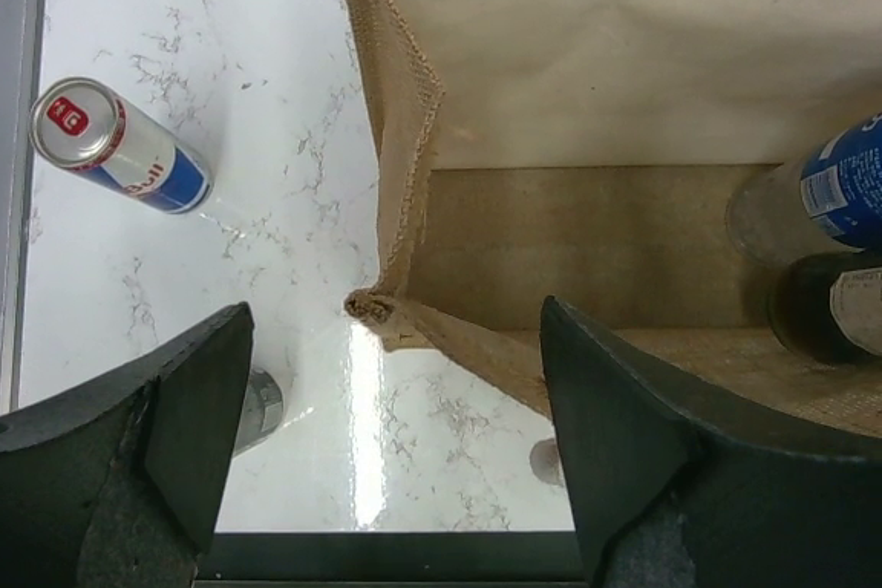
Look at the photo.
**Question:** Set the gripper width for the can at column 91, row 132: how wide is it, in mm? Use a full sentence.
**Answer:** Side to side, the width of the can at column 91, row 132 is about 48 mm.

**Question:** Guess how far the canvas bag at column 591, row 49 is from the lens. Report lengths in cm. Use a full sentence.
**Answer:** Looking through the camera, the canvas bag at column 591, row 49 is about 33.1 cm away.

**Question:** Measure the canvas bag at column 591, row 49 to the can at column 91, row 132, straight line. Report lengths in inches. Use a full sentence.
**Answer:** The vector from the canvas bag at column 591, row 49 to the can at column 91, row 132 has a length of 11.0 in.

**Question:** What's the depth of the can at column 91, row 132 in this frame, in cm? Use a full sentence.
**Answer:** From the viewpoint of this photo, the can at column 91, row 132 is 32.4 cm away.

